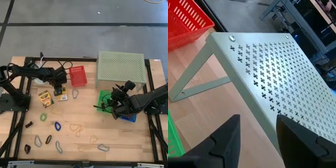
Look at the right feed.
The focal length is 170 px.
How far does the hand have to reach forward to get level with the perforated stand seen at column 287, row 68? about 16.9 cm
